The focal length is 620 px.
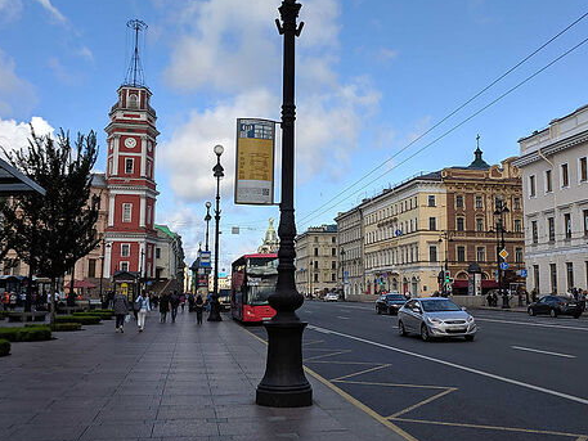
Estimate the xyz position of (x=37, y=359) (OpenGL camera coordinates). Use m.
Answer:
(-5.95, -3.23, -14.97)

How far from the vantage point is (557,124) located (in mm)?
52577

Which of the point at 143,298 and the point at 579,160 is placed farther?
the point at 579,160

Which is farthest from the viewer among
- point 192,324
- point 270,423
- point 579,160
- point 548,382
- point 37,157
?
point 579,160

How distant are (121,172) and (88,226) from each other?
5324 centimetres

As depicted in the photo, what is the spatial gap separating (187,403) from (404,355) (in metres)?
8.07

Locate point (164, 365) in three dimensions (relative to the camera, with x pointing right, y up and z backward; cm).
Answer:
(-284, -319, -1392)

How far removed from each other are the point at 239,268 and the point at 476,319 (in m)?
13.3

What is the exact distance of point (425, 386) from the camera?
35.9 ft

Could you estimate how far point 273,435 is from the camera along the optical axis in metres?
6.95

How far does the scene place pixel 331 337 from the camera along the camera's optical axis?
74.0 ft

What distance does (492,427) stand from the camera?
7661 millimetres

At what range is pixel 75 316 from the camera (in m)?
30.7

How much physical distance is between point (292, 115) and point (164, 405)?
15.2 feet

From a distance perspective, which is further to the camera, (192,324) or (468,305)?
(468,305)

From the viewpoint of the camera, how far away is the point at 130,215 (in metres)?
77.0

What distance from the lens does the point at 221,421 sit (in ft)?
25.5

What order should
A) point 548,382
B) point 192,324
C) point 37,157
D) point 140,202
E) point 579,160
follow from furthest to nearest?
1. point 140,202
2. point 579,160
3. point 192,324
4. point 37,157
5. point 548,382

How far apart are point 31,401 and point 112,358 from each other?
6.48 metres

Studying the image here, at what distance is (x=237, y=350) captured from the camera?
17553 mm

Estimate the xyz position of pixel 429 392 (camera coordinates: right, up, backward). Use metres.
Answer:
(2.26, -2.88, -10.28)

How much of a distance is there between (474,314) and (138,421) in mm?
36313

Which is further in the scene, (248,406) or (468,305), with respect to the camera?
(468,305)
